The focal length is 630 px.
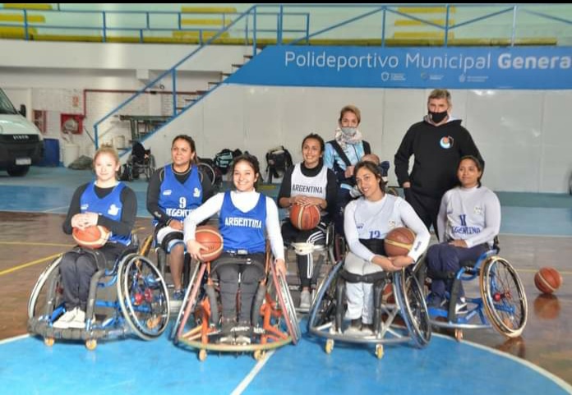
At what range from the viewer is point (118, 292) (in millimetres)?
3586

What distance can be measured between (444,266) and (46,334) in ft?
8.16

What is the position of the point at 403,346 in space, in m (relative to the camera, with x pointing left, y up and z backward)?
(-0.73, -0.92, -3.89)

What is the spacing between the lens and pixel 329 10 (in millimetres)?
14953

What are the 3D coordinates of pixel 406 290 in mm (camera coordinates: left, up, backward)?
(-761, -587, -3967)

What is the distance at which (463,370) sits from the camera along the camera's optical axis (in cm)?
352

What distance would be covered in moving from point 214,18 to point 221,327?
13.7 meters

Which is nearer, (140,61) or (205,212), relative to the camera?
(205,212)

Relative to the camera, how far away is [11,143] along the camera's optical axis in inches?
518

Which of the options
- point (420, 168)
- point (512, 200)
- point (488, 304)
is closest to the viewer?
point (488, 304)

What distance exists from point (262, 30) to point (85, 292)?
1194 cm

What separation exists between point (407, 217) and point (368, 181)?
33cm

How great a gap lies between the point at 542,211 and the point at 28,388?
9.22 metres

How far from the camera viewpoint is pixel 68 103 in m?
16.7

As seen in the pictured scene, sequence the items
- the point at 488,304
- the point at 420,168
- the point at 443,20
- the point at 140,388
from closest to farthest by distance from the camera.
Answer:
the point at 140,388 → the point at 488,304 → the point at 420,168 → the point at 443,20

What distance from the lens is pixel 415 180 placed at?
4738mm

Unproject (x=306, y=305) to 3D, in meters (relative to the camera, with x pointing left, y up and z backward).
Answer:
(-0.14, -0.77, -4.51)

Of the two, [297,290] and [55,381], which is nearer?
[55,381]

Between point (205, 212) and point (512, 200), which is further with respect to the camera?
point (512, 200)

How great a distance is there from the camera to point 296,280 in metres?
5.57

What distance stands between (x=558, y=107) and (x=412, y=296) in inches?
405

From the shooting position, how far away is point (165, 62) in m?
15.3

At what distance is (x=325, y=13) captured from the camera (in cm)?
1498
